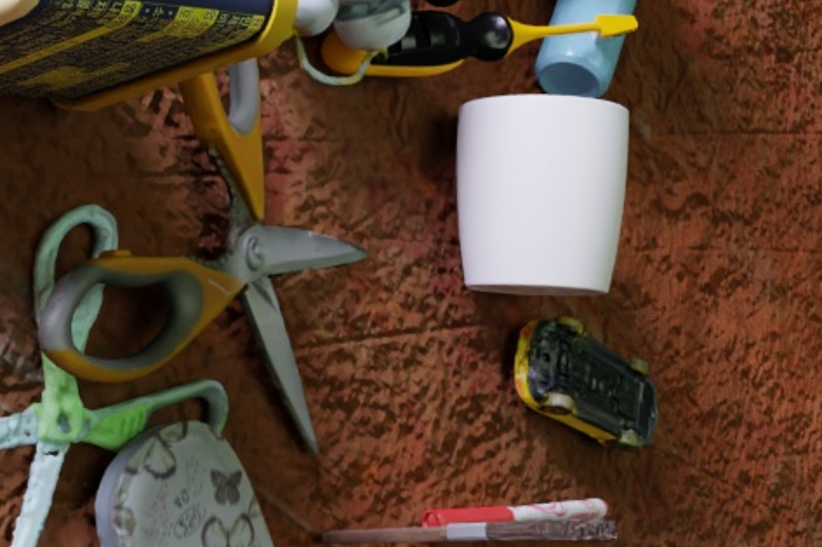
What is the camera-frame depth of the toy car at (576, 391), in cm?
81.7
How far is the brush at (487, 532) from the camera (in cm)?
63.5
